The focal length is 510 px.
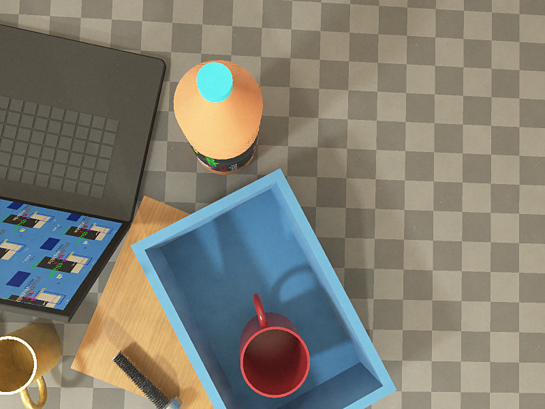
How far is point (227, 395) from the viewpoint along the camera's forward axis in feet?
2.13

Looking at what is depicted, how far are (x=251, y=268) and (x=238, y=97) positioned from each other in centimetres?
32.3

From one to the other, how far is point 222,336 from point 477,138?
1.545ft

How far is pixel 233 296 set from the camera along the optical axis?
72.5 cm

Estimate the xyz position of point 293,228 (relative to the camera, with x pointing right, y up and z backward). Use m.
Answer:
(0.029, -0.033, -0.693)

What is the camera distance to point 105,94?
2.366 ft

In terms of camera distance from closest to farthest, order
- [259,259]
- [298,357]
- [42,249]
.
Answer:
[42,249] < [298,357] < [259,259]

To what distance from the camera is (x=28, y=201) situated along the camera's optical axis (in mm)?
706

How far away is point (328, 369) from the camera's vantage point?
28.64 inches

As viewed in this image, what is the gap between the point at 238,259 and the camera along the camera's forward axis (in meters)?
0.73

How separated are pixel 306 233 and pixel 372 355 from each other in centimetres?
16.5

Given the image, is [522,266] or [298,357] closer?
[298,357]

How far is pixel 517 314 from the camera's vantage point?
0.75 meters

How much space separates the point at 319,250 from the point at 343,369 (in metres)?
0.21

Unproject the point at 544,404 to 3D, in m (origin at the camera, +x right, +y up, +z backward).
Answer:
(0.396, -0.291, -0.747)

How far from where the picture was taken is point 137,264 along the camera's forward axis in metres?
0.72

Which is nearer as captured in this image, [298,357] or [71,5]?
[298,357]
